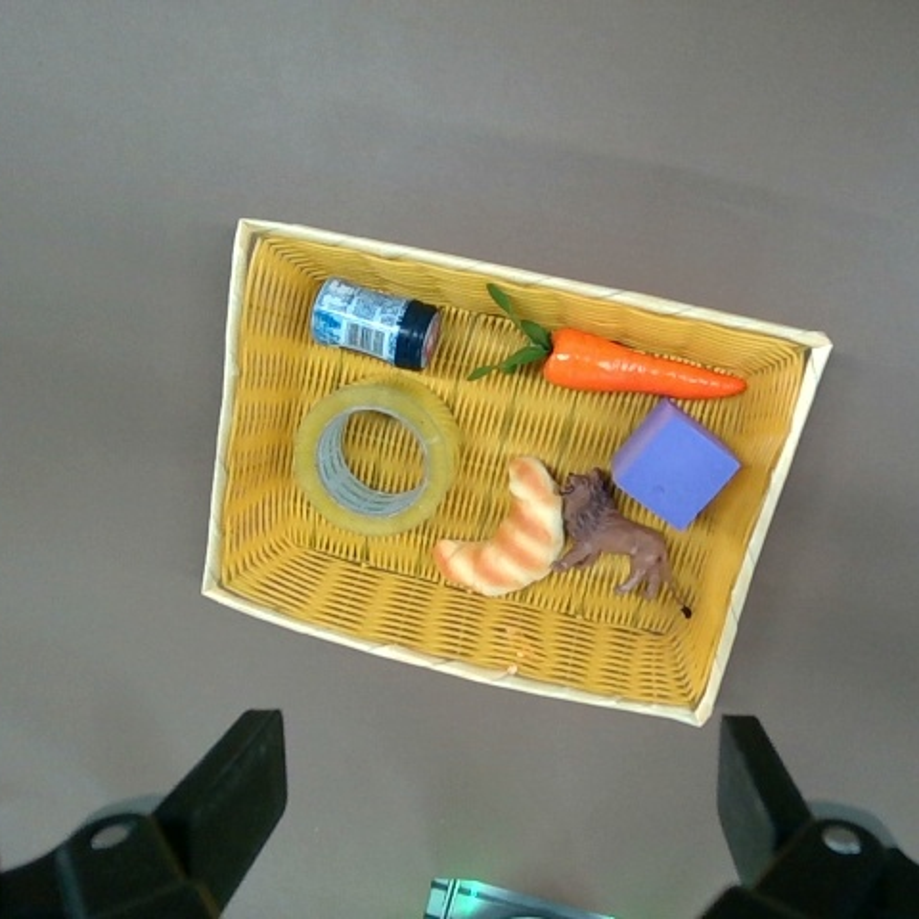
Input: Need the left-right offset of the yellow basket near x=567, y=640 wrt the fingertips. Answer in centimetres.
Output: Estimate: 2.2 centimetres to the right.
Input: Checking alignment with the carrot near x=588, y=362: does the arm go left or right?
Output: Easy: right.
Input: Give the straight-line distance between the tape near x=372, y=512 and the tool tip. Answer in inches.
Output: Looks like 15.5 inches.
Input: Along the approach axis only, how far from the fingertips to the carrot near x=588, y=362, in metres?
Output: Around 0.363 metres forward.
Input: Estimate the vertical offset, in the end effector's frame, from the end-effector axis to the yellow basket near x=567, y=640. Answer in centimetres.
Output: It's 12.4 centimetres down in the gripper's frame.
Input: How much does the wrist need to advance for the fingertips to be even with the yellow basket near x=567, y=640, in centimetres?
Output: About 39.7 centimetres, forward only.
